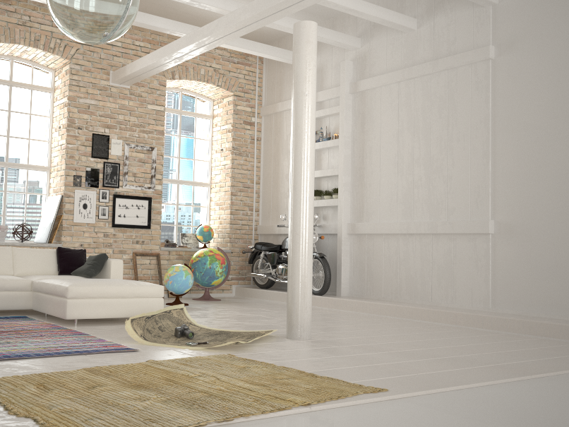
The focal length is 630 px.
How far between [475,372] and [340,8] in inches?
213

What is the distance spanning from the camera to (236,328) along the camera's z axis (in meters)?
6.74

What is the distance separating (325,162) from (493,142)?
295cm

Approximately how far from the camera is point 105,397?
333cm

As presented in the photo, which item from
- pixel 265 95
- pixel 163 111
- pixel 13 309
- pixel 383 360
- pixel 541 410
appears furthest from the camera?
pixel 265 95

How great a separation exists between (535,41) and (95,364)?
6.60 meters

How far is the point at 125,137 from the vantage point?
1009cm

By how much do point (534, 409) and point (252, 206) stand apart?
8263 millimetres

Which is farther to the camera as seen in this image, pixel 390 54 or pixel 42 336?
pixel 390 54

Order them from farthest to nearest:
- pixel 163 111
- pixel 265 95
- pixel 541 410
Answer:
1. pixel 265 95
2. pixel 163 111
3. pixel 541 410

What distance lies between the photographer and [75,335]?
5.56 meters

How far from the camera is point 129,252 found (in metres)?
10.1

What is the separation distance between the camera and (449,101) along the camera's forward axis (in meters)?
8.97

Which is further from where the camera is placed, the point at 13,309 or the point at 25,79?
the point at 25,79

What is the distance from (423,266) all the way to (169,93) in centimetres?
551

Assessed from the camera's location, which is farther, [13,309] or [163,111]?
[163,111]

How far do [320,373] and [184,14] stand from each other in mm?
7712

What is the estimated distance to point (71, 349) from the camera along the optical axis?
483 centimetres

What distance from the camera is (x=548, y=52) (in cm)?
802

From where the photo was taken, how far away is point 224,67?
37.6 feet

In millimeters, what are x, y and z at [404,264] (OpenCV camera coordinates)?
(1694, 726, 9367)

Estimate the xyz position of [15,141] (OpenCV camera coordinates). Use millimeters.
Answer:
(-4277, -1151, 9546)

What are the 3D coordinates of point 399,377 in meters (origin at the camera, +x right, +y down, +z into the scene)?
(0.77, 1.12, 4.46)
